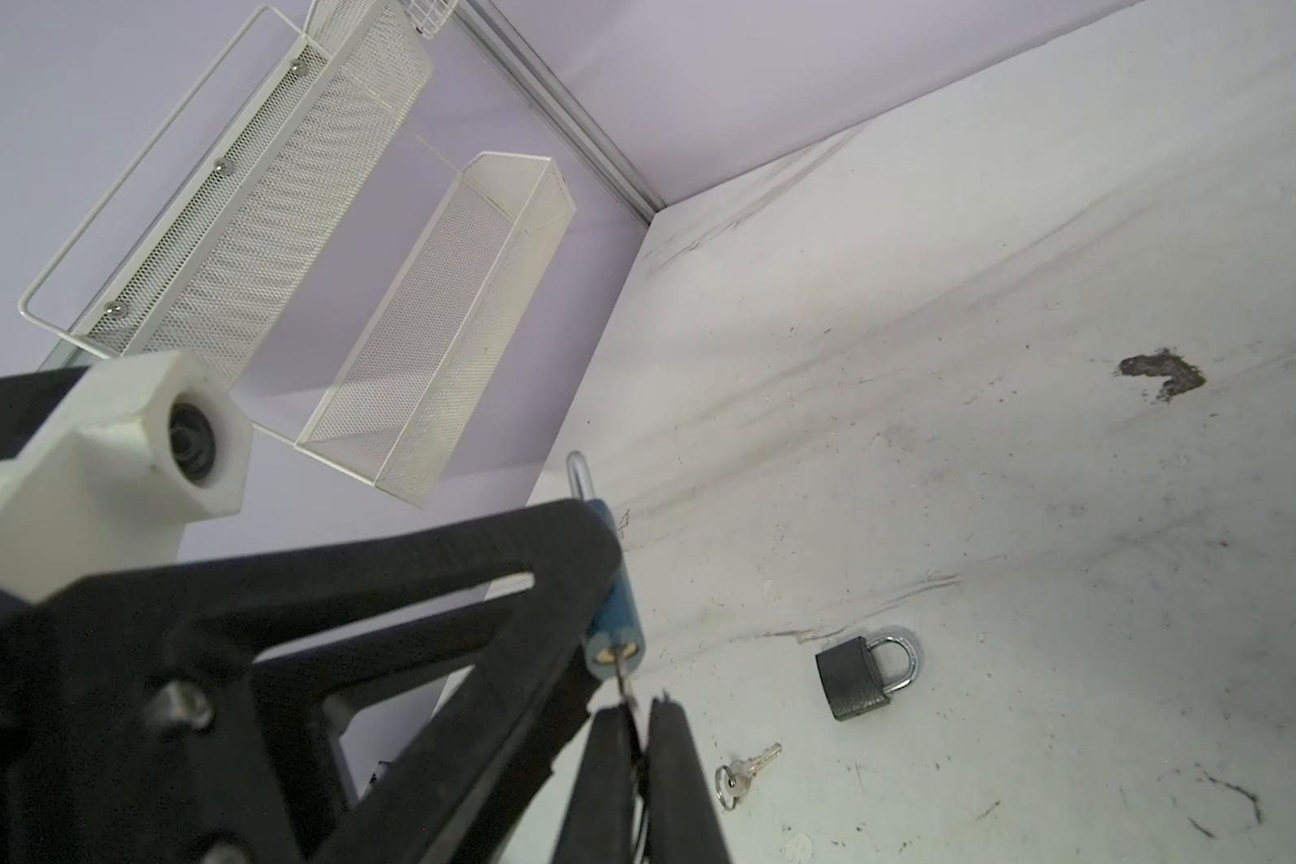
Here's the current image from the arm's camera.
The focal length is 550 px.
(1) Reading the photo left to right like a line of English text, do you come to the dark padlock before or after the photo's centre?
Solution: after
(2) Which side of centre would the dark padlock appear on in a copy of this photo wrongly mirrored left-to-right once, right or left?
Solution: left
